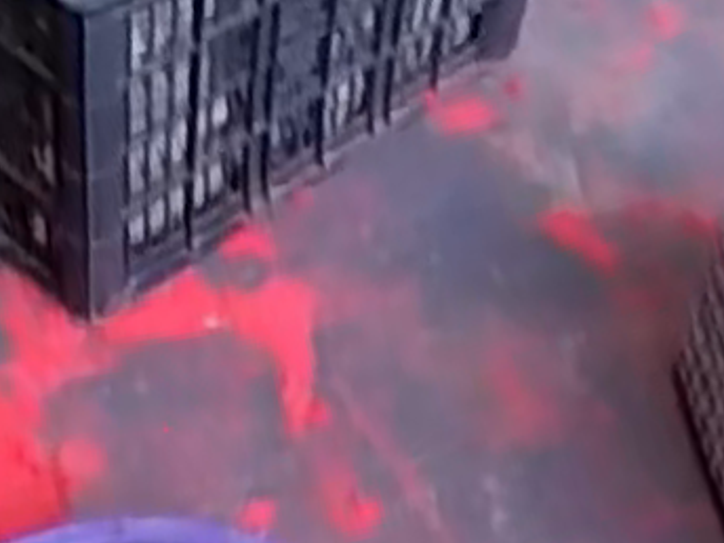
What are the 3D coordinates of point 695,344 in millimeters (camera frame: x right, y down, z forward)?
(213, 45, 1068)

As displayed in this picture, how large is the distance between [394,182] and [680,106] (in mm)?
288

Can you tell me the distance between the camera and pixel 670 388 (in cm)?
110.0

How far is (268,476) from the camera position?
105.7 centimetres

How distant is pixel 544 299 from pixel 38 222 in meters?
0.362

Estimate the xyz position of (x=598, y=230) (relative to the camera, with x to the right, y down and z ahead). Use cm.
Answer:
(17.7, -3.2, 124.1)

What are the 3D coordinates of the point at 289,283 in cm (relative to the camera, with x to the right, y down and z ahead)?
(-5.3, 0.8, 117.1)

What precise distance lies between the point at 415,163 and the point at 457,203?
1.97 inches

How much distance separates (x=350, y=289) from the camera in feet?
3.867

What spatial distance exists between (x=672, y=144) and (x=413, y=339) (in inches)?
14.08

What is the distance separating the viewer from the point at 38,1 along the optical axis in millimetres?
970

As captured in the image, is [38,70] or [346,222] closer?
[38,70]

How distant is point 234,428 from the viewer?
1.063 m

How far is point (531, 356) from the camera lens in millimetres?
1127

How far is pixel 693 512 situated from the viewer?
1.048m

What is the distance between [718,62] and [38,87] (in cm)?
62.1

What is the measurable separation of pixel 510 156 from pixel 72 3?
0.460 metres

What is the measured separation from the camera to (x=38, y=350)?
1114 mm

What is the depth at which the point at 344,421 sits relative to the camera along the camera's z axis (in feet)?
3.556
